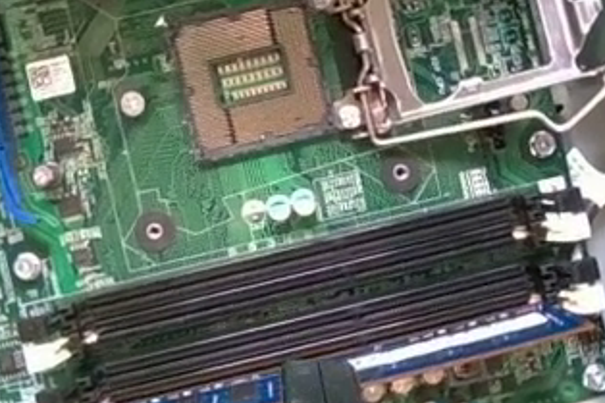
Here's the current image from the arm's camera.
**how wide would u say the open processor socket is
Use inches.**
1.5

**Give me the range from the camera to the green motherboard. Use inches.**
8.9

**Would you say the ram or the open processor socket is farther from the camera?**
open processor socket

